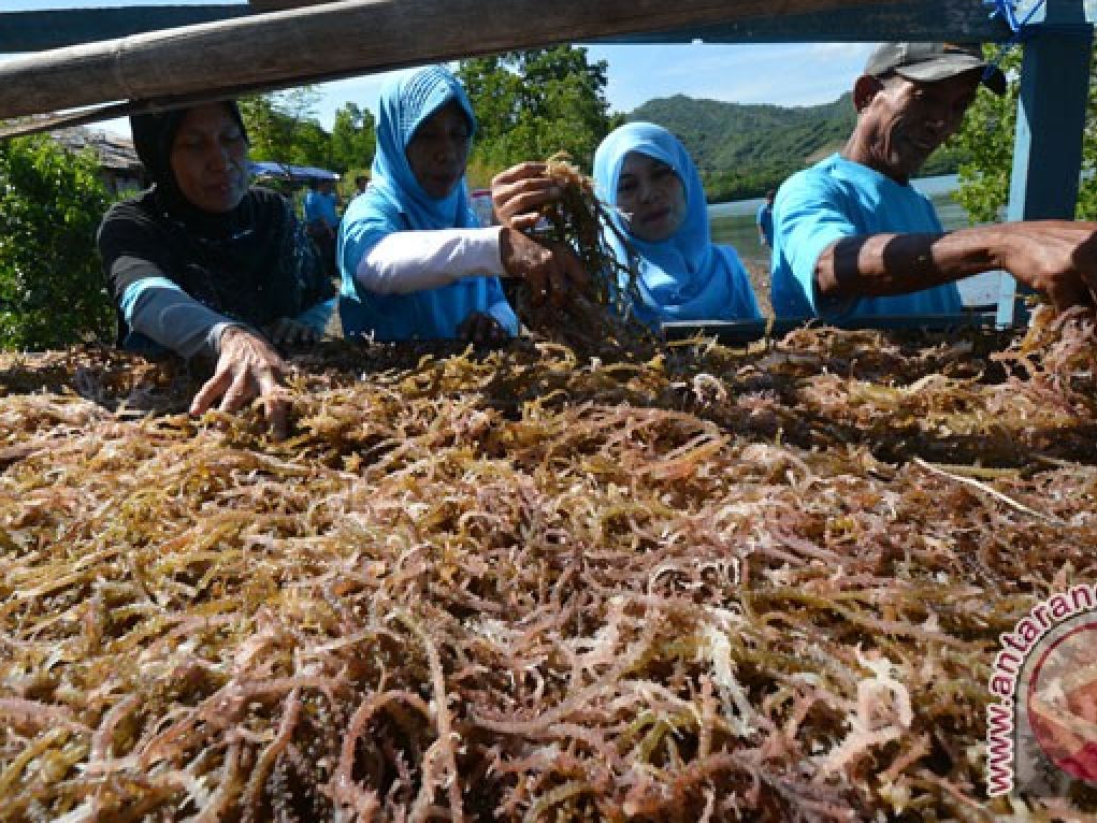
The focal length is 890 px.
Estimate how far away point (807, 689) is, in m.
0.693
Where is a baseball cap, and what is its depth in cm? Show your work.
Pixel: (933, 61)
Edge pixels: (870, 55), (1001, 72)
Size in the image = sqrt((1001 - 870)^2 + (72 - 55)^2) = 132 px
Real size ≈ 25.0 cm
Depth = focal length * real size / size in the image = 890 * 25.0 / 132 = 168.6 cm
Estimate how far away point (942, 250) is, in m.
1.222
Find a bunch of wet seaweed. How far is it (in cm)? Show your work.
Pixel: (602, 271)
Edge pixels: (563, 152), (598, 352)
Size in the image = sqrt((598 - 563)^2 + (352 - 152)^2) = 203 px
Real size ≈ 31.6 cm
Depth = focal length * real size / size in the image = 890 * 31.6 / 203 = 138.5 cm
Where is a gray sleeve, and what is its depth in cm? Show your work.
Pixel: (173, 318)
Edge pixels: (127, 294), (218, 342)
Size in the image = sqrt((218 - 127)^2 + (342 - 294)^2) = 103 px
Real size ≈ 15.4 cm
Depth = focal length * real size / size in the image = 890 * 15.4 / 103 = 133.1 cm
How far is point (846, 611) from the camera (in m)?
0.744
